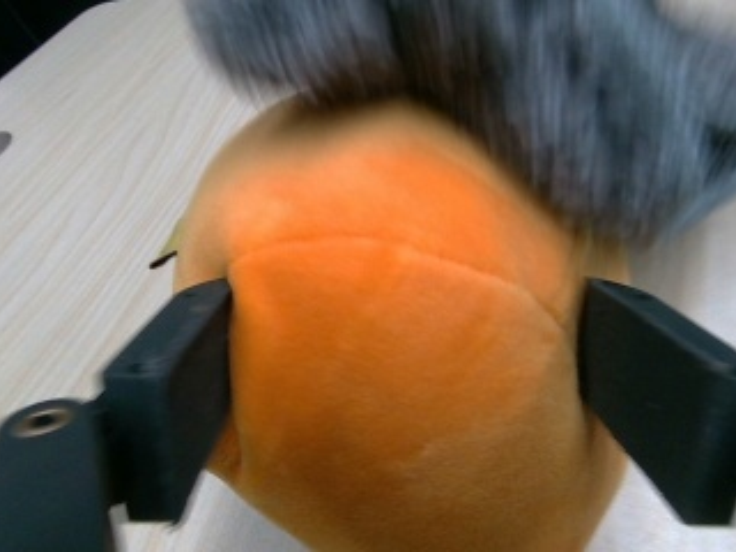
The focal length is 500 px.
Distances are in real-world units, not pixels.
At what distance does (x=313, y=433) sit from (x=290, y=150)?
4.9 centimetres

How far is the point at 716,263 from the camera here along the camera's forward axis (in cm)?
18.6

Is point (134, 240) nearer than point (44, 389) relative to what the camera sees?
No

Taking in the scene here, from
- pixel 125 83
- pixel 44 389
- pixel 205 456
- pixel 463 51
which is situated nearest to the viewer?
pixel 205 456

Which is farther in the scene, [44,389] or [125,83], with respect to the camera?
[125,83]

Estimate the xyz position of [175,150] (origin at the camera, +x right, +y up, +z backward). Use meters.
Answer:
(-0.122, 0.080, -0.315)

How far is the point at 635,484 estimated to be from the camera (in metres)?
0.15

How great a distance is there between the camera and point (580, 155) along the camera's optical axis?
0.337 ft

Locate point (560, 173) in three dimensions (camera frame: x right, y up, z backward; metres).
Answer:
(0.036, 0.019, -0.094)

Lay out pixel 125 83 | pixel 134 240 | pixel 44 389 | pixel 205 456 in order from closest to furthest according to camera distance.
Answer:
pixel 205 456
pixel 44 389
pixel 134 240
pixel 125 83

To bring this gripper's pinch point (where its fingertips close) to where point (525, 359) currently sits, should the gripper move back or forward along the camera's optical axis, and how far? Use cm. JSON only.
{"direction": "back", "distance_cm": 3.2}

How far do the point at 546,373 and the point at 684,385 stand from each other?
2.0 centimetres

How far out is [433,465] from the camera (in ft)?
0.26

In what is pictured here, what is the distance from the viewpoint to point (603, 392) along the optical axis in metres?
0.09

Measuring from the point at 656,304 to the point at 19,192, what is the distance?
37.5 centimetres

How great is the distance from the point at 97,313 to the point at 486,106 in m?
0.22

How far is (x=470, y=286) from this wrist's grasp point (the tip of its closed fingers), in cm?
3.7

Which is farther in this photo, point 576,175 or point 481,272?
point 576,175

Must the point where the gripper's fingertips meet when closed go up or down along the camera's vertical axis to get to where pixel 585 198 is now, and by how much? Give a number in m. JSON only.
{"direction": "up", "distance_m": 0.022}

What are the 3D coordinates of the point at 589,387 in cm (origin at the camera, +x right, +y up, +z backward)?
(4.0, -2.0, -9.1)

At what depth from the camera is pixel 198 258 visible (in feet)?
0.30

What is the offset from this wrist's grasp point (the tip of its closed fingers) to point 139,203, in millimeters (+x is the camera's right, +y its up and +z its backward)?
(-141, 50, -174)

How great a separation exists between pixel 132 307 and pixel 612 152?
216mm

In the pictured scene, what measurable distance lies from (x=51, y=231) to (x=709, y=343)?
324mm

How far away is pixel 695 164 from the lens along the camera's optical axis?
100 millimetres

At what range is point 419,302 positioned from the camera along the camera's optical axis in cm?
7.7

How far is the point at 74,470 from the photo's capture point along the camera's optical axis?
0.172ft
